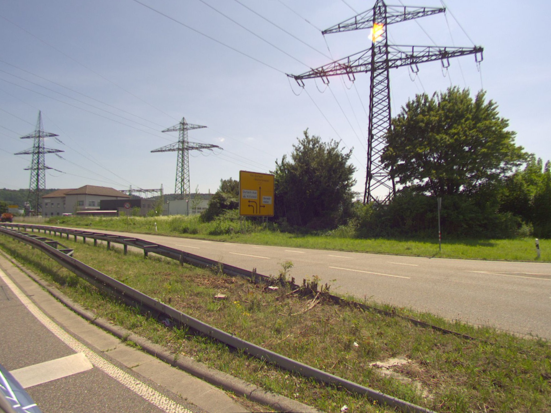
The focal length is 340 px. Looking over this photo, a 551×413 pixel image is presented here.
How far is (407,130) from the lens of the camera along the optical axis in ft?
92.7

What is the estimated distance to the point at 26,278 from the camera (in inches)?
321

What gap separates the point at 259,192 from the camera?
27.5m

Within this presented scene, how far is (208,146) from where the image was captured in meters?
76.8

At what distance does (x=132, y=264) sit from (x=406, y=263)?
10.00 m

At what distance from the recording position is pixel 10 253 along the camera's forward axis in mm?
12941

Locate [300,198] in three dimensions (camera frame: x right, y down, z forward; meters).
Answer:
(2.34, -0.75, 31.76)

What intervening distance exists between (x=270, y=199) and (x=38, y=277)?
21171mm

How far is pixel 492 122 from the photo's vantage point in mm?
24362

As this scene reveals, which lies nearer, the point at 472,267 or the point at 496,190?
the point at 472,267

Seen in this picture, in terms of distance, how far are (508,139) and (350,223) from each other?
1546 centimetres

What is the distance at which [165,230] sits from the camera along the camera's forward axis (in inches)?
1410

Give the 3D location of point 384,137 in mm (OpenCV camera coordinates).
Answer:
(9298, -5684, 29266)

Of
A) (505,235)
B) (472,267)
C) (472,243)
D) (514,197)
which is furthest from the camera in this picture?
(514,197)

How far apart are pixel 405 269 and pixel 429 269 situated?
1065mm

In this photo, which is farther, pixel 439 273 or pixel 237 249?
pixel 237 249

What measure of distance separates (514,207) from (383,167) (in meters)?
10.8

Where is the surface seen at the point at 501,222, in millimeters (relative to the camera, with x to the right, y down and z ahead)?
(15492, 1061, 23580)

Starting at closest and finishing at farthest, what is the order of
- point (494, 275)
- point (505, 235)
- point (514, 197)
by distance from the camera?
point (494, 275) < point (505, 235) < point (514, 197)

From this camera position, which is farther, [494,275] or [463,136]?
[463,136]

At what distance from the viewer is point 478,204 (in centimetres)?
2476

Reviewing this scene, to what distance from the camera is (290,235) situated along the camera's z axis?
2692 cm

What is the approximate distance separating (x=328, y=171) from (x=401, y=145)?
6.51m
